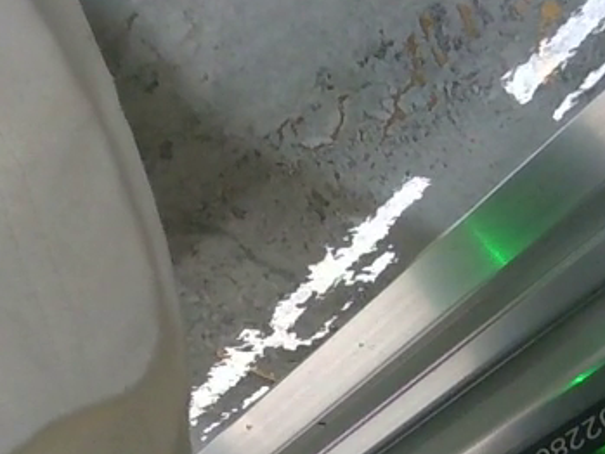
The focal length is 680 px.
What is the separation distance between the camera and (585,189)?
0.13 m

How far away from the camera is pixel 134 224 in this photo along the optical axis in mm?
127

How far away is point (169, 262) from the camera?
0.13m

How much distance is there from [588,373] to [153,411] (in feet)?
0.29

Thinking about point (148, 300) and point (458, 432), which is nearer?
point (148, 300)

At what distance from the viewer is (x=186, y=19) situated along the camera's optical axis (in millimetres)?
120

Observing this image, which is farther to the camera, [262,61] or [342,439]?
[342,439]

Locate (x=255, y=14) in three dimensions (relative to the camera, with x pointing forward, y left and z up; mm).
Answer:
(120, 8, 37)

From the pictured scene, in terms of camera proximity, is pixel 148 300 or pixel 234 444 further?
pixel 234 444

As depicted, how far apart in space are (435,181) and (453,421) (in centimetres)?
6.0

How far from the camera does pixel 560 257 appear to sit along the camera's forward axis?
5.43 inches

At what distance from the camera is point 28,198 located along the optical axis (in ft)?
0.43

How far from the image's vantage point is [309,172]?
132mm

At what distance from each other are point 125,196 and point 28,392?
0.180 feet

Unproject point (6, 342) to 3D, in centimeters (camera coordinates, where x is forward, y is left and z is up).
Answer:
(14.2, 6.6, -2.6)

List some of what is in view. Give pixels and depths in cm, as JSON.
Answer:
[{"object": "metal rail", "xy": [486, 286], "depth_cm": 14.2}]

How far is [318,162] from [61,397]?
77 mm

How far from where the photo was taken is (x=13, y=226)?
5.36 inches
